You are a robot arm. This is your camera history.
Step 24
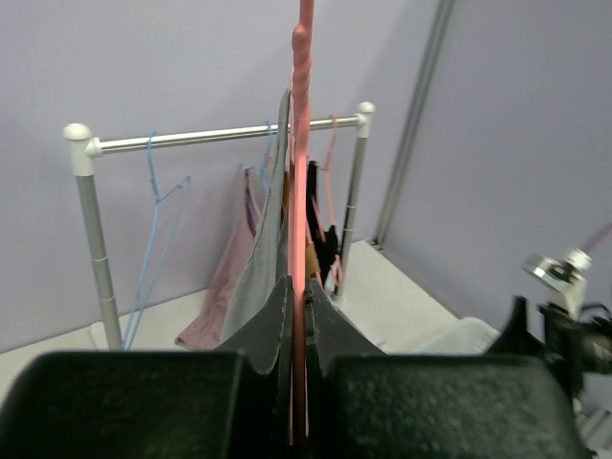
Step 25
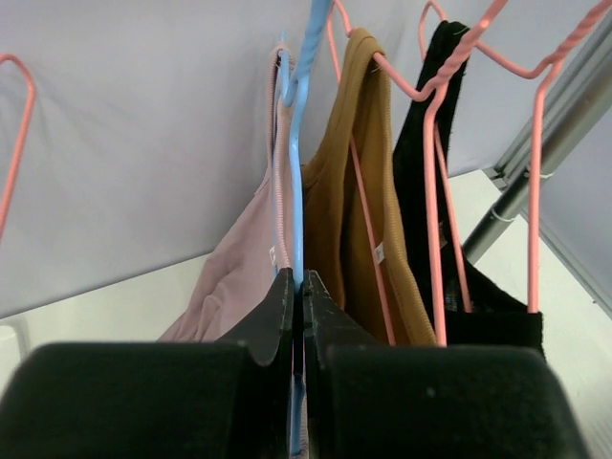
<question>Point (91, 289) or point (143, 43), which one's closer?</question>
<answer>Point (143, 43) sits closer.</answer>
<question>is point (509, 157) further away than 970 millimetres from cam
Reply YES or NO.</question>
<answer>NO</answer>
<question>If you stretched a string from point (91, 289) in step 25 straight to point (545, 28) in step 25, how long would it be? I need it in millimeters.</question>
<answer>716 millimetres</answer>
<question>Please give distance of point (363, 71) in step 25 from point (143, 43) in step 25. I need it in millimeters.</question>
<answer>Straight line: 184 millimetres.</answer>
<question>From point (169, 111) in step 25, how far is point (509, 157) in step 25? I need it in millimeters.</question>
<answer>Looks like 663 millimetres.</answer>
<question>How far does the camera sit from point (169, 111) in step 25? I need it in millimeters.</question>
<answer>I'd say 353 millimetres.</answer>
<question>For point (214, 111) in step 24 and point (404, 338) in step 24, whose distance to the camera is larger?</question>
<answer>Point (404, 338) in step 24, I'd say.</answer>
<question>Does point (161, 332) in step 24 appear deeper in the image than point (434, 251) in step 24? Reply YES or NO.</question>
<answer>NO</answer>
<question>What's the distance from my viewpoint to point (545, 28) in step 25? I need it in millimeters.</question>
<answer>The depth is 481 millimetres.</answer>
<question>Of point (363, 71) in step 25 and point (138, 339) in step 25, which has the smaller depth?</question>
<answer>That would be point (363, 71) in step 25.</answer>
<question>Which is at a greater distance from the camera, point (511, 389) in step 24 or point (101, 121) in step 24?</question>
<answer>Point (101, 121) in step 24, by depth.</answer>
